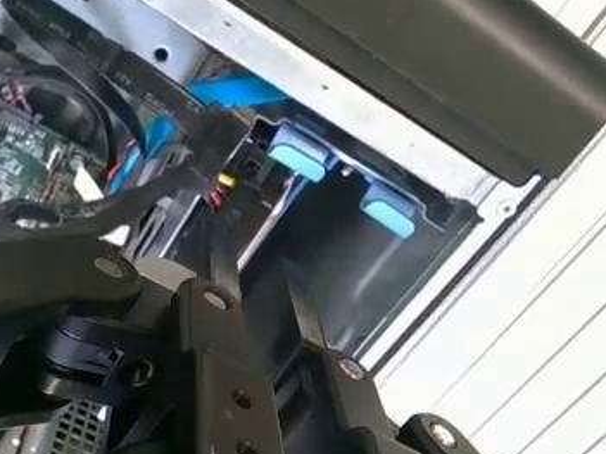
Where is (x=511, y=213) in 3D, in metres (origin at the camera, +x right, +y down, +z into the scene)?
(0.056, -0.003, 0.193)

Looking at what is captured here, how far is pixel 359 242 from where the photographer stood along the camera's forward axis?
0.880ft

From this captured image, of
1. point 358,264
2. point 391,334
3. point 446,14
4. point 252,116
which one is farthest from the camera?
point 358,264

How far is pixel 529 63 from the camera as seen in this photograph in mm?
178

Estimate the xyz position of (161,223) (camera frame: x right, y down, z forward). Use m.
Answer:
(-0.046, -0.001, 0.221)

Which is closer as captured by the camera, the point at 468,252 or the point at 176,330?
the point at 176,330

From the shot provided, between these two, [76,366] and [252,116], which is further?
[252,116]

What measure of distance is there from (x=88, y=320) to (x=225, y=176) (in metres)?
0.092

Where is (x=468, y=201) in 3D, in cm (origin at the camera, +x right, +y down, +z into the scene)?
(4.4, -0.6, 19.1)

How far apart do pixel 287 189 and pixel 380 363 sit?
0.206 feet

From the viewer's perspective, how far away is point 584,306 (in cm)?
41.7

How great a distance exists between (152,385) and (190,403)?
2.0 centimetres

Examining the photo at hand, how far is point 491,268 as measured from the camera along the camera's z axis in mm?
401

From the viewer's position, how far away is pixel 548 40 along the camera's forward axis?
179mm

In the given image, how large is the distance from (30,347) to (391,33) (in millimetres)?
111

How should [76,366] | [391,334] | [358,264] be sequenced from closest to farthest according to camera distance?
1. [76,366]
2. [391,334]
3. [358,264]

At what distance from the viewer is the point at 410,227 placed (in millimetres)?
200

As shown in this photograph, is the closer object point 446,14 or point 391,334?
point 446,14

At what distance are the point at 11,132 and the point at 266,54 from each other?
0.198 m

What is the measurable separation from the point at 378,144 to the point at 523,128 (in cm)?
3.6

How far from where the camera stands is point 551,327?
421mm

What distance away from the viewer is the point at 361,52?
0.170m

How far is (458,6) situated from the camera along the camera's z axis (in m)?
0.170
